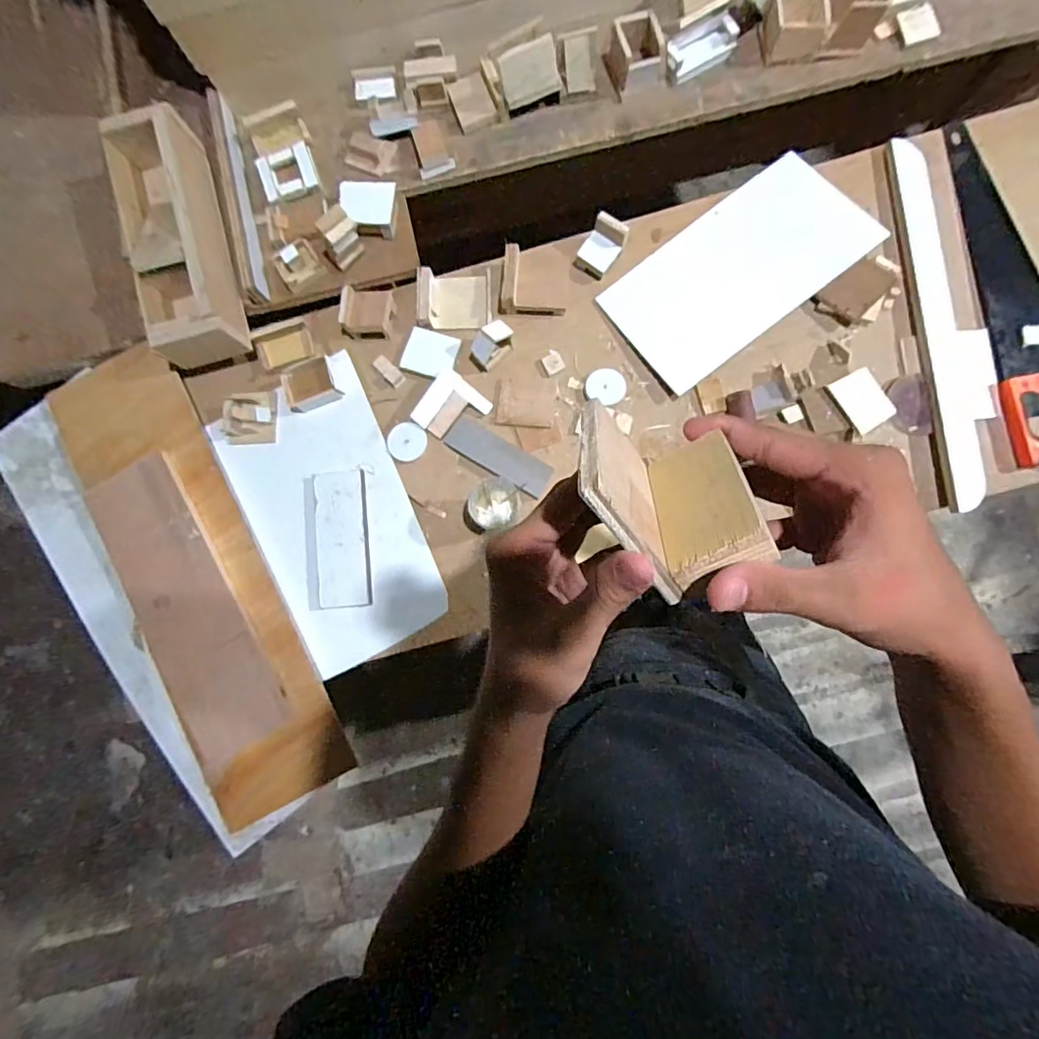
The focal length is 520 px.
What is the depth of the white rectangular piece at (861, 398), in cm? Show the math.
Edges: (845, 376), (880, 426)
Actual span ≈ 8.3 cm
Span in pixels = sqrt((880 - 845)^2 + (426 - 376)^2) = 61 px
Distance from the camera = focal length * actual span / span in pixels = 520 * 8.3 / 61 = 70.8 cm
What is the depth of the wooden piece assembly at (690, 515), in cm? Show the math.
Edges: (587, 402), (678, 602)
Actual span ≈ 10.2 cm
Span in pixels = sqrt((678 - 587)^2 + (602 - 402)^2) = 220 px
Distance from the camera = focal length * actual span / span in pixels = 520 * 10.2 / 220 = 24.1 cm
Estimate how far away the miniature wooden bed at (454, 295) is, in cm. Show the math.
Edges: (416, 299), (490, 299)
Actual span ≈ 10.7 cm
Span in pixels = 490 - 416 = 74 px
Distance from the camera = focal length * actual span / span in pixels = 520 * 10.7 / 74 = 75.2 cm
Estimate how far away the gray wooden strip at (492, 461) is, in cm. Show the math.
Edges: (450, 427), (547, 488)
Actual span ≈ 16.3 cm
Span in pixels = sqrt((547 - 450)^2 + (488 - 427)^2) = 115 px
Distance from the camera = focal length * actual span / span in pixels = 520 * 16.3 / 115 = 73.7 cm
